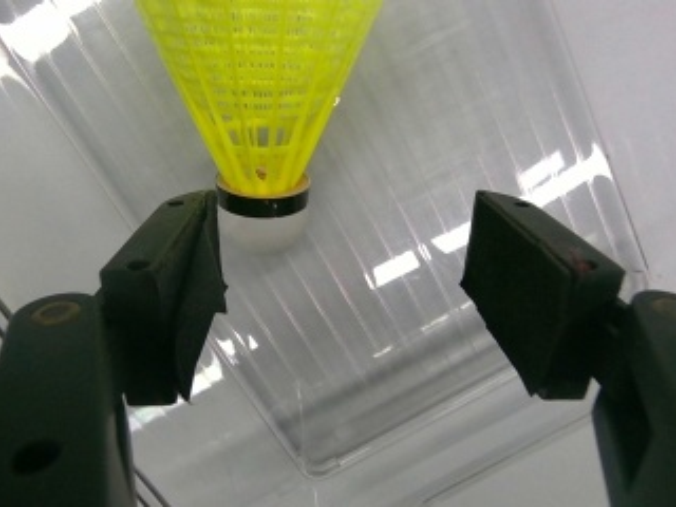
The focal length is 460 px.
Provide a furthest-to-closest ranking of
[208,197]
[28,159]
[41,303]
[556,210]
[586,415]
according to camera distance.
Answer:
1. [586,415]
2. [556,210]
3. [28,159]
4. [208,197]
5. [41,303]

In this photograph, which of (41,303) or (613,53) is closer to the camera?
(41,303)

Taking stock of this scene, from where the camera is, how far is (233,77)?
0.098m

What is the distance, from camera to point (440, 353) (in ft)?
0.577

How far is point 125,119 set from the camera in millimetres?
141

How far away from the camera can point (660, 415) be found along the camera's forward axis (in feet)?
0.200

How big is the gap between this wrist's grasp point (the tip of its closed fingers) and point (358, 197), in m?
0.050

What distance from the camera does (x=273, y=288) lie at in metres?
0.161

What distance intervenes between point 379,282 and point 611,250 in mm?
88

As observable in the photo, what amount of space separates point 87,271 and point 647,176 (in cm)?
19.9

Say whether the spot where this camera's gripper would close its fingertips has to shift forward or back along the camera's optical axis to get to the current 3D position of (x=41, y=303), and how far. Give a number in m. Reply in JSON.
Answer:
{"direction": "back", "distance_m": 0.034}

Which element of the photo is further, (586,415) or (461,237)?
(586,415)

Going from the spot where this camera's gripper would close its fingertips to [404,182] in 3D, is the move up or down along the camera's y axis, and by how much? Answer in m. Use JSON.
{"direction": "up", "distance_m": 0.019}

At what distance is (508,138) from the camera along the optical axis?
157 mm

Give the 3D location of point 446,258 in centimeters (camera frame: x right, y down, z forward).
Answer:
(3.9, 0.2, 16.6)

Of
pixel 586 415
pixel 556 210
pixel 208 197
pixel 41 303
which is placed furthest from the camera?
pixel 586 415

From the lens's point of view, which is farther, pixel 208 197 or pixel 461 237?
pixel 461 237

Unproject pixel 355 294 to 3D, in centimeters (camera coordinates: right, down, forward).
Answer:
(0.6, 1.5, 16.5)

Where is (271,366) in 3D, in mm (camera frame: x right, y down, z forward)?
(-25, 42, 169)

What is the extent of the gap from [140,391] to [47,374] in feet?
0.072

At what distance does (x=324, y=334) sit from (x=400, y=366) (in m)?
0.032

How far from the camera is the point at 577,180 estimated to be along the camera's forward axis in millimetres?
164

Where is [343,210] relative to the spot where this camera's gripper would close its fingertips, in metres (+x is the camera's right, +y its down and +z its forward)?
(0.000, -0.010, 0.048)

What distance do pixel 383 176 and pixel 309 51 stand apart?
0.209 ft

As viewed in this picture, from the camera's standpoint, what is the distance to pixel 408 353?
174 millimetres

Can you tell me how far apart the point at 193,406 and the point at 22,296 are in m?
0.071

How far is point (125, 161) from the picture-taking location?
0.144 metres
